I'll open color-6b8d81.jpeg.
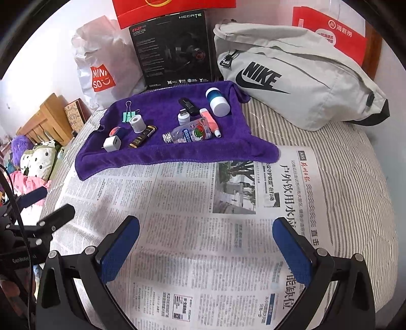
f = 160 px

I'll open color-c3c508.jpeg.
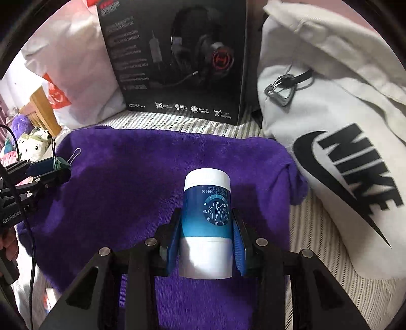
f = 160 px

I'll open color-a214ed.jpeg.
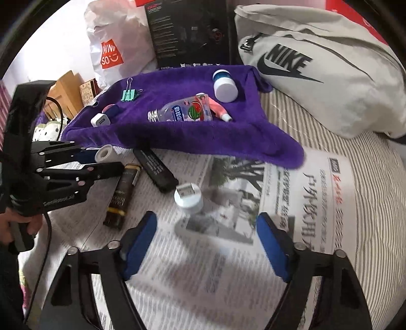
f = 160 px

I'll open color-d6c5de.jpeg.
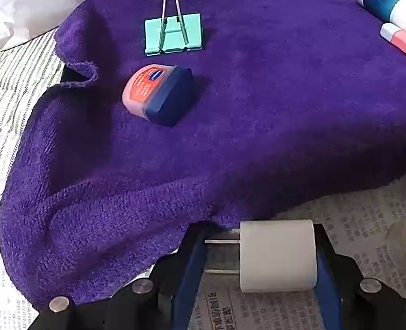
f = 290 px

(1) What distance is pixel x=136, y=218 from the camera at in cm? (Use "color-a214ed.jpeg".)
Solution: 14.0
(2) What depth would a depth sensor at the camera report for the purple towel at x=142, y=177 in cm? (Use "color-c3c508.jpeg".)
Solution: 17.0
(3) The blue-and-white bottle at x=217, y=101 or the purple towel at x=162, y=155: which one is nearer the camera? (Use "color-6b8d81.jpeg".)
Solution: purple towel
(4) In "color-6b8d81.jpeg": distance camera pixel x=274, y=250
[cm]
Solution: 16.7
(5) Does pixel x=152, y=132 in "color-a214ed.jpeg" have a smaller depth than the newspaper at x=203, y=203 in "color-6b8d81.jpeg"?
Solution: yes
